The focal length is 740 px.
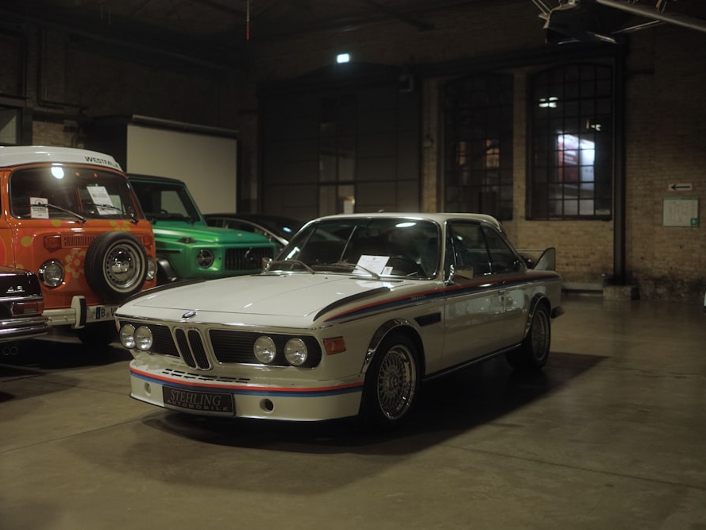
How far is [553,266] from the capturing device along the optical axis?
7348mm

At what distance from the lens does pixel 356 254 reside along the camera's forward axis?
568cm

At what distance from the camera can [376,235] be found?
19.0 ft

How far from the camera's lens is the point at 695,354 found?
8.06 m

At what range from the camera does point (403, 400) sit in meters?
4.90

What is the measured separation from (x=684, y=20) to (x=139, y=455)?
8.76 metres

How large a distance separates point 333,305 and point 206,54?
55.1 feet

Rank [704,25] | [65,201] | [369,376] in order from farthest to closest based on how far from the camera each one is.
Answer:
[704,25]
[65,201]
[369,376]

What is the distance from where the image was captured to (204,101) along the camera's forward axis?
20.5 meters

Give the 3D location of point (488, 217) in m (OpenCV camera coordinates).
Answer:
(1.25, -0.44, 6.86)

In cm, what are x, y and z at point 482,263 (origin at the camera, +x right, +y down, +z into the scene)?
(107, -1, 613)

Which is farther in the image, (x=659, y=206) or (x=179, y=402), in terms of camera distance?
(x=659, y=206)

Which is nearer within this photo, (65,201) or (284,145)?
(65,201)

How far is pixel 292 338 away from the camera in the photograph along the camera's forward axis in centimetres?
433

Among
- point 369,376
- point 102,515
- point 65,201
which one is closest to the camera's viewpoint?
point 102,515

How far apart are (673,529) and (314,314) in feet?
7.01

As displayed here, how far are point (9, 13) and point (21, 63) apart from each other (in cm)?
100

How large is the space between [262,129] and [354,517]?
18170 mm

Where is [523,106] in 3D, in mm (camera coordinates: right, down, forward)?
(3863, -3575, 16759)

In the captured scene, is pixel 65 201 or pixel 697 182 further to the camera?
pixel 697 182

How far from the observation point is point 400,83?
1835 cm

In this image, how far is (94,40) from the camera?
17145 millimetres

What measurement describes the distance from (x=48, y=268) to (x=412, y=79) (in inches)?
497
